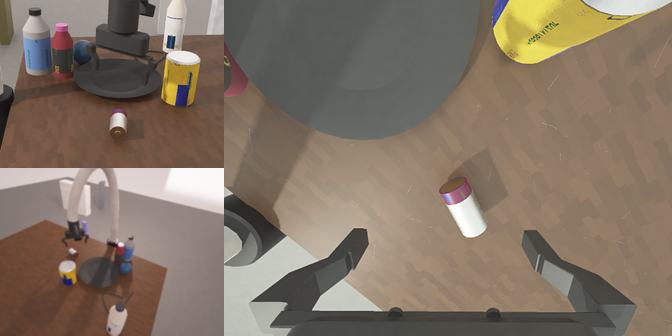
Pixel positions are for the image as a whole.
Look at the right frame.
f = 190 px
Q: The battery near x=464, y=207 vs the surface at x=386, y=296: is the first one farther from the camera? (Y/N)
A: N
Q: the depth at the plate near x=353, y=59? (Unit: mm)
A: 176 mm
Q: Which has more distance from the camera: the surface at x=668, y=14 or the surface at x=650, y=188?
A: the surface at x=650, y=188
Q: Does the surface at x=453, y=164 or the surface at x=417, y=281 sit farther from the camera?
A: the surface at x=417, y=281
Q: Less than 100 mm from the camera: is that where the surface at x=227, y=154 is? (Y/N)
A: N
